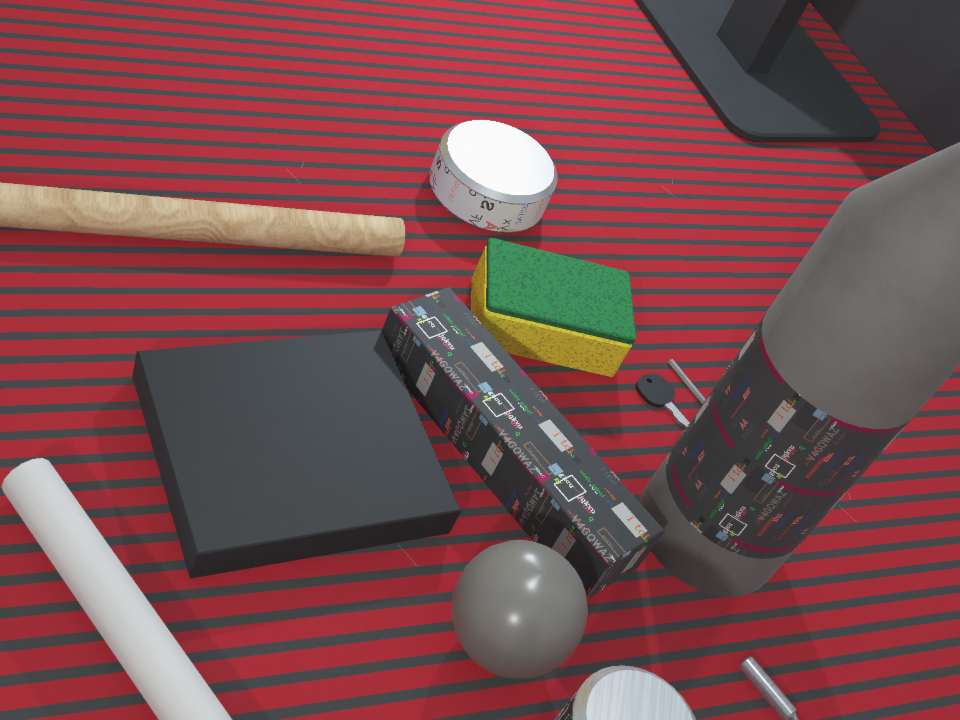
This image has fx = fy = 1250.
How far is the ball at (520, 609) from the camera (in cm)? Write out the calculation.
Actual span: about 6.5 cm
Edge pixels: (520, 540), (520, 678)
Span in pixels = 678 - 540 = 138 px
Distance from the camera = focal length * actual span / span in pixels = 1250 * 6.5 / 138 = 58.9 cm
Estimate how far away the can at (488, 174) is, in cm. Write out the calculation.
Actual span: about 8.2 cm
Edge pixels: (436, 154), (549, 199)
Span in pixels = sqrt((549 - 436)^2 + (199 - 154)^2) = 122 px
Distance from the camera = focal length * actual span / span in pixels = 1250 * 8.2 / 122 = 84.0 cm
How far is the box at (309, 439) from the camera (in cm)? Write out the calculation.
Actual span: about 14.3 cm
Edge pixels: (158, 466), (420, 420)
Span in pixels = sqrt((420 - 158)^2 + (466 - 420)^2) = 266 px
Distance from the camera = focal length * actual span / span in pixels = 1250 * 14.3 / 266 = 67.2 cm
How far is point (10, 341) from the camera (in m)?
0.66
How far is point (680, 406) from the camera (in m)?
0.79
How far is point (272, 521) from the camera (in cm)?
61.3
